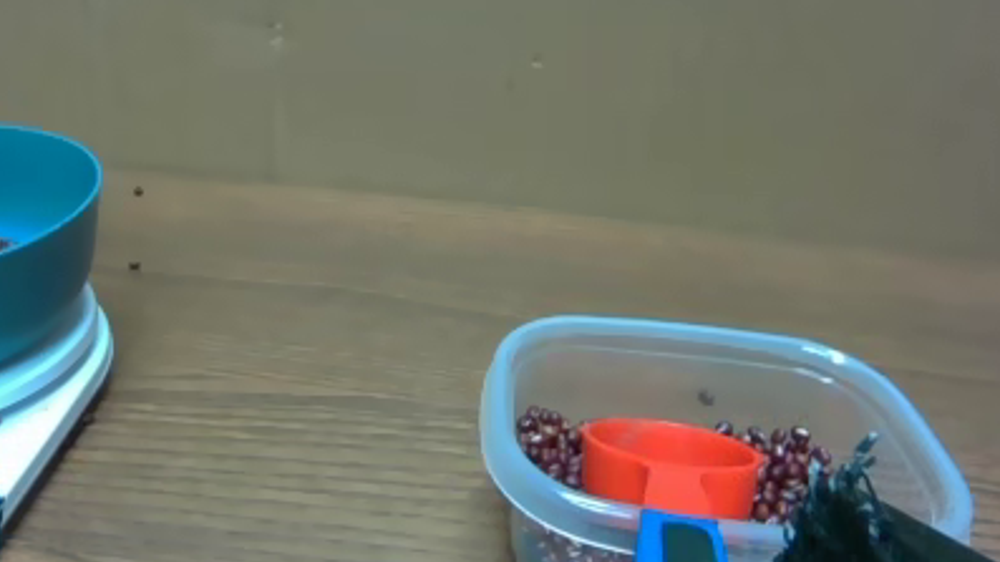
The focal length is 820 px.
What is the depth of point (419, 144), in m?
0.614
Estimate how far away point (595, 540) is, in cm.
24.7
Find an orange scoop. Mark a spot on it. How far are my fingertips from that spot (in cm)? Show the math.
Where the fingertips would meet: at (396, 518), depth ≈ 9.5 cm
Orange scoop: at (671, 470), depth ≈ 27.0 cm
Forward = object depth - fingertip depth = 27.0 - 9.5 = 17.5 cm
Right of the fingertips ≈ 9.1 cm
Down from the fingertips ≈ 4.9 cm
Distance = sqrt(forward^2 + right^2 + down^2) = sqrt(17.5^2 + 9.1^2 + 4.9^2) = 20.3 cm
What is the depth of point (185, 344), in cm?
43.8
